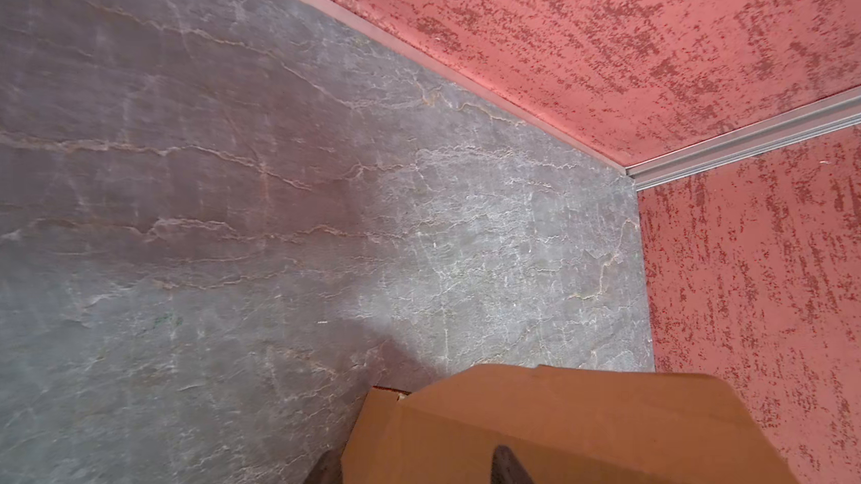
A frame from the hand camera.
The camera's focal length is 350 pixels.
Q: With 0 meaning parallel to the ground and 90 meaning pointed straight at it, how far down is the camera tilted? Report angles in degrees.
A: approx. 49 degrees
